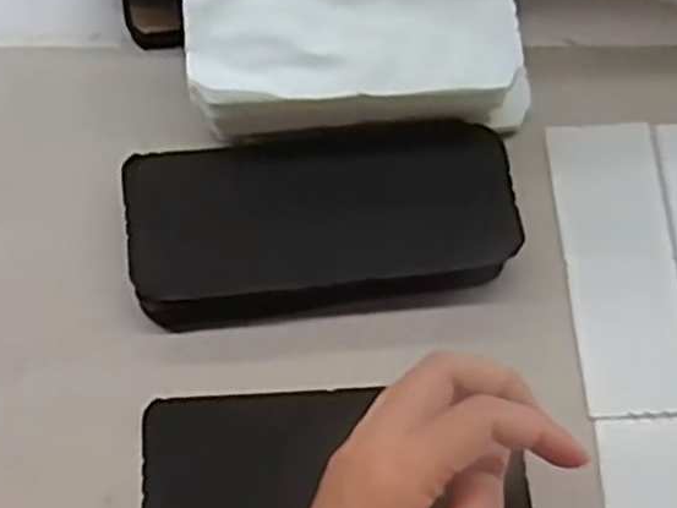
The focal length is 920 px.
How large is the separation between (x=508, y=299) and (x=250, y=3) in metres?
0.18

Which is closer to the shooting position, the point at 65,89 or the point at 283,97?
the point at 283,97

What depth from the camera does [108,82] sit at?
1.545 ft

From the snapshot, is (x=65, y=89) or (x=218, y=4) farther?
(x=65, y=89)

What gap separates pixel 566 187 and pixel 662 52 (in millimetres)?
101

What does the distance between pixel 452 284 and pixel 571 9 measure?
0.17 m

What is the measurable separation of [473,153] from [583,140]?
6.1 cm

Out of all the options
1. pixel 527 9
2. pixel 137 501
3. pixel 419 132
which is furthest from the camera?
pixel 527 9

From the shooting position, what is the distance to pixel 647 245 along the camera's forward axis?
1.437 feet

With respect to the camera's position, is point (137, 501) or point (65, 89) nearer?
point (137, 501)

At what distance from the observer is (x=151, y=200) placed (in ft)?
1.40

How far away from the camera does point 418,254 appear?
416 mm

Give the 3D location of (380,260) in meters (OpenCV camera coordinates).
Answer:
(0.019, 0.003, 0.415)

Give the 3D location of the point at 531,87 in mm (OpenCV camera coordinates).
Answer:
(97, -83, 469)

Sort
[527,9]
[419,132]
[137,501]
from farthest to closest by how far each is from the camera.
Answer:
1. [527,9]
2. [419,132]
3. [137,501]

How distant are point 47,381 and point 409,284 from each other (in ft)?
0.56

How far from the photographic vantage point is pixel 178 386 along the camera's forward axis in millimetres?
412

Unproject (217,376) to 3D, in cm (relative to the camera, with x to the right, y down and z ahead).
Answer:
(-5.5, 5.6, 41.7)

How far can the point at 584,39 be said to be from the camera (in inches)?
19.39

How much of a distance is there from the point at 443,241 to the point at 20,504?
0.22 meters

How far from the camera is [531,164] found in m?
0.45

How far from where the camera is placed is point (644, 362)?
0.42m

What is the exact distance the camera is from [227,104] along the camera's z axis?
41.4 centimetres
